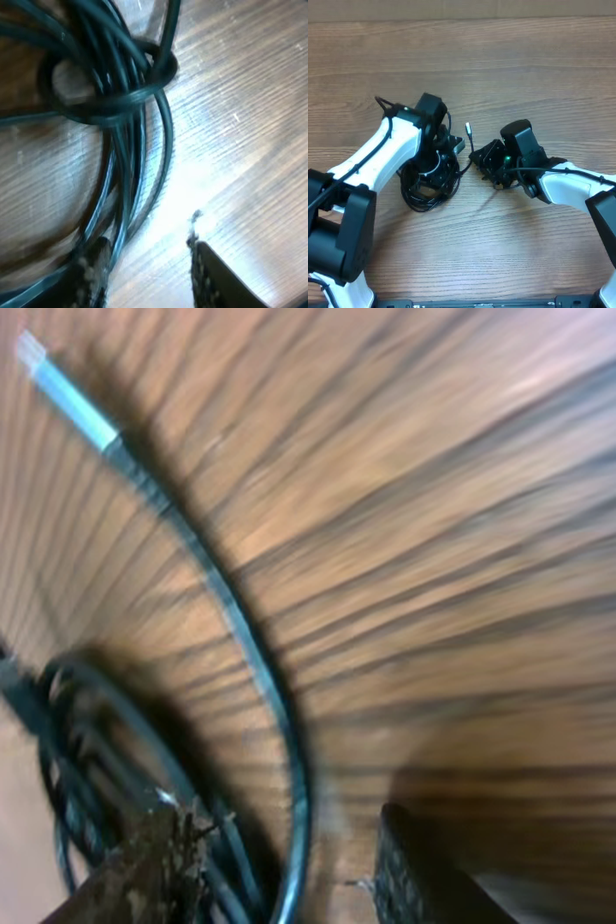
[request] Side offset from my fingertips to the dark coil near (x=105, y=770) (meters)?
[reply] The side-to-side move that centers the gripper on the dark coil near (x=105, y=770) is 0.059m left.
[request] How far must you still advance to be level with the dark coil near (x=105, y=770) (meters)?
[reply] The axial distance from the jaws to the dark coil near (x=105, y=770) is 0.069m.
